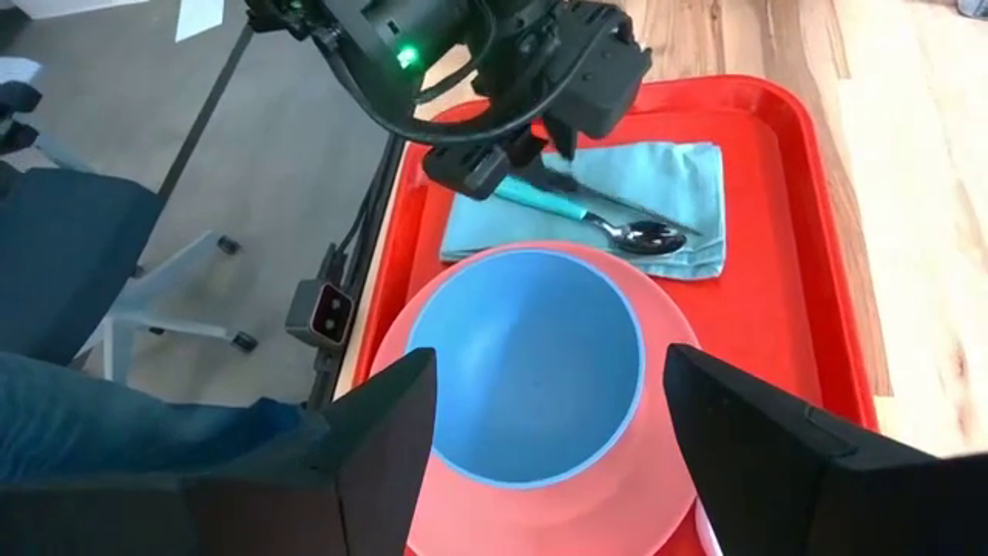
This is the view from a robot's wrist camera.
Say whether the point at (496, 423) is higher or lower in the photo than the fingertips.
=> The point at (496, 423) is lower in the photo.
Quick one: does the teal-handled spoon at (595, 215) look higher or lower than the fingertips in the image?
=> The teal-handled spoon at (595, 215) is higher in the image.
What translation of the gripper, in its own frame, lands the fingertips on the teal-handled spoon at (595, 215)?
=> The gripper should go 0.065 metres to the right, 0.041 metres down and 0.317 metres forward.
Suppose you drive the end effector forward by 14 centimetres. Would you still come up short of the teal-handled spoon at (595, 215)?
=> Yes
